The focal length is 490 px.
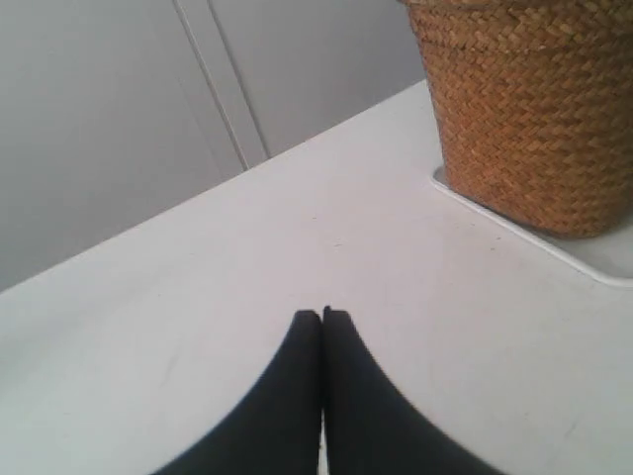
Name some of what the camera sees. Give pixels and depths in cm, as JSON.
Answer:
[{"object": "straw basket", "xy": [535, 118], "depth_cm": 35.1}, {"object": "white tray", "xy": [592, 259], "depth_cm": 39.2}]

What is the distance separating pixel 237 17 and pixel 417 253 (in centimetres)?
47.2

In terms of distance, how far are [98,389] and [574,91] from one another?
448 mm

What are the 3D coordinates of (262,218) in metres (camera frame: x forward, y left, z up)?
(0.626, 0.067, -0.003)

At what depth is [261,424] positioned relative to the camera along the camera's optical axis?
71 millimetres

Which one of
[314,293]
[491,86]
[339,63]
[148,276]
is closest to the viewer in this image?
[491,86]

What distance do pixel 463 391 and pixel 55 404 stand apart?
351mm

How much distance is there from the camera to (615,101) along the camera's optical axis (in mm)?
324

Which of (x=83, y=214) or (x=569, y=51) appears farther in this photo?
(x=83, y=214)

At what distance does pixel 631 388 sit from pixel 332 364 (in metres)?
0.29

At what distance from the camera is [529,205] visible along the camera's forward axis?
16.33 inches

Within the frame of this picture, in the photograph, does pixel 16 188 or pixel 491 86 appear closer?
pixel 491 86

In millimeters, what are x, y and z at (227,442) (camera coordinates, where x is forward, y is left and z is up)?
(66, 12, -31)

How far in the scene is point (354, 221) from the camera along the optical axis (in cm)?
55.1

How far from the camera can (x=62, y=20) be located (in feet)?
2.08

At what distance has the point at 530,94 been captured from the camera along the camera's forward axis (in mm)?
338

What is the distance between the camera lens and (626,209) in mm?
395

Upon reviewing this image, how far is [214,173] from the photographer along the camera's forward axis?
0.80 metres
